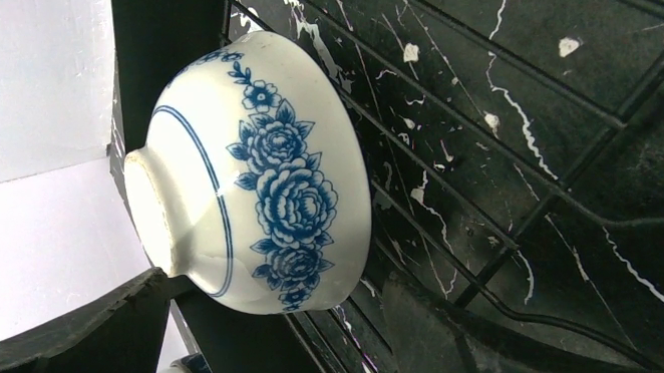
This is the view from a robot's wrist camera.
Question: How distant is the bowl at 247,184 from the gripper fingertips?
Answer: 37 millimetres, roughly.

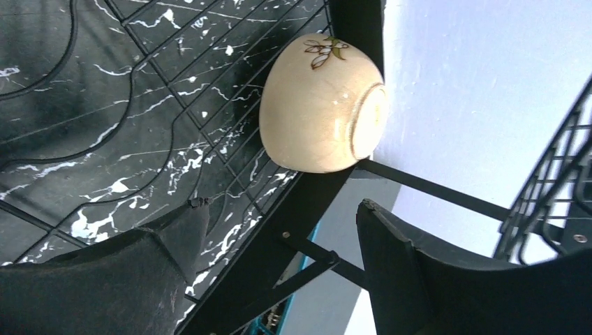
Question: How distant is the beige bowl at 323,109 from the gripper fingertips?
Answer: 92 millimetres, roughly.

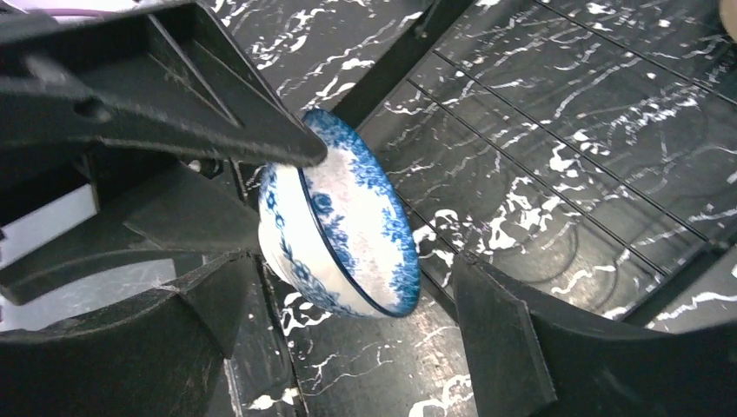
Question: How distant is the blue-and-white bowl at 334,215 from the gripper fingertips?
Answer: 68 millimetres, roughly.

